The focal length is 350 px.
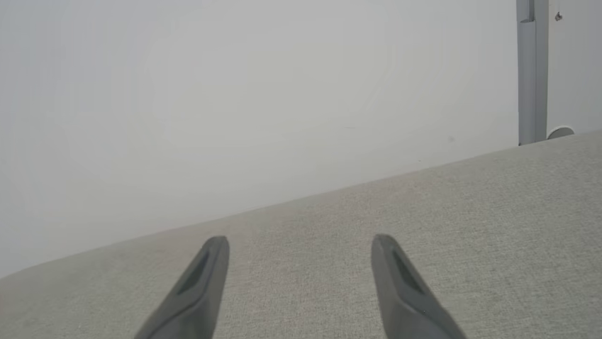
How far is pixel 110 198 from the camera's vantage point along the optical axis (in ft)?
2.10

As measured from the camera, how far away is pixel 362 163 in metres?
0.60

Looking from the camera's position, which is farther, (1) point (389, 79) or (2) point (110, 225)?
(2) point (110, 225)

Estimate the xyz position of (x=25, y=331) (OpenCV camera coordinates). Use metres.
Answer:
(-0.315, 0.185, 0.377)

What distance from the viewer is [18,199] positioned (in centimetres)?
65.2

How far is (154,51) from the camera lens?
1.723 ft

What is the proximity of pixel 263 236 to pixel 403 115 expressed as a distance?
31.4cm

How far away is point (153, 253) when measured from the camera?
438 millimetres

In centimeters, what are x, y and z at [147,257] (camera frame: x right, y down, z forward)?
(-19.3, 11.2, 43.3)

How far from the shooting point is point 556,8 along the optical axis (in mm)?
536

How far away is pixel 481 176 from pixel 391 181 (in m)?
0.09

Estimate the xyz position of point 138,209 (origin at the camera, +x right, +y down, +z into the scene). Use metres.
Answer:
(-0.305, 0.076, 0.650)

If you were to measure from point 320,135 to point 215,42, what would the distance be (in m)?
0.21

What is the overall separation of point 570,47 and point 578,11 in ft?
0.17

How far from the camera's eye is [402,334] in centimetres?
7.9

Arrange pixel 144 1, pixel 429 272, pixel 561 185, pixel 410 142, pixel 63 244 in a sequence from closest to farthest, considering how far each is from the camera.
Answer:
pixel 429 272 < pixel 561 185 < pixel 144 1 < pixel 410 142 < pixel 63 244

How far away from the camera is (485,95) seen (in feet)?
1.79

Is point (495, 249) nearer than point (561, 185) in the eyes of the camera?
Yes

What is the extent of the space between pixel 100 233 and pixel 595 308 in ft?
2.45

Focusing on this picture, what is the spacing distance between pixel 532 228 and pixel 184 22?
0.49m

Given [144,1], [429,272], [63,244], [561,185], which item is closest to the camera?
[429,272]

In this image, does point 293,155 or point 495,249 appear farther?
point 293,155

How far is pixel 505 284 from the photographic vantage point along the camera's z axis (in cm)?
23.7
